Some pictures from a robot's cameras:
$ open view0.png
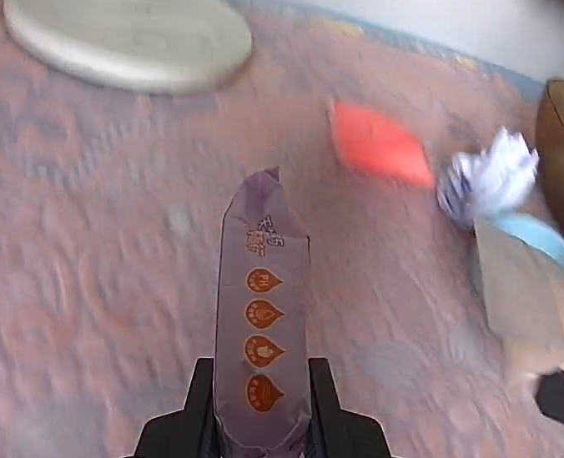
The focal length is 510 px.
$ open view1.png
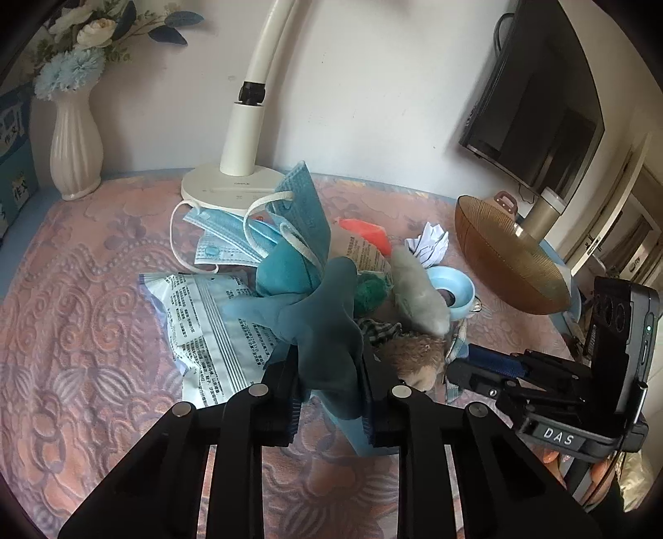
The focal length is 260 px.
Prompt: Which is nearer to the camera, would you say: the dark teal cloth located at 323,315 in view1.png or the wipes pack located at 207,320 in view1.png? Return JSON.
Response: {"value": "dark teal cloth"}

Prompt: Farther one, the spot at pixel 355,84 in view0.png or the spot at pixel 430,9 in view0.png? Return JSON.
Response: {"value": "spot at pixel 430,9 in view0.png"}

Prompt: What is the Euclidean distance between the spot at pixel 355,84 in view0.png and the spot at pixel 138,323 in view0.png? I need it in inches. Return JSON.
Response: {"value_in": 10.0}

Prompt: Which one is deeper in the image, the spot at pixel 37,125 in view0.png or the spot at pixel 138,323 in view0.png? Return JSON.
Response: {"value": "spot at pixel 37,125 in view0.png"}

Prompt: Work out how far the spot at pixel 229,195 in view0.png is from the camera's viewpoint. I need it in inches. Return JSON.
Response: {"value_in": 9.3}

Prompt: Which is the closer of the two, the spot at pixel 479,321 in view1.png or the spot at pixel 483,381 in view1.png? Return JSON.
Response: {"value": "spot at pixel 483,381 in view1.png"}

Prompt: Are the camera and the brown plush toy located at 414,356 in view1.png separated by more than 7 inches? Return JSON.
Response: {"value": false}

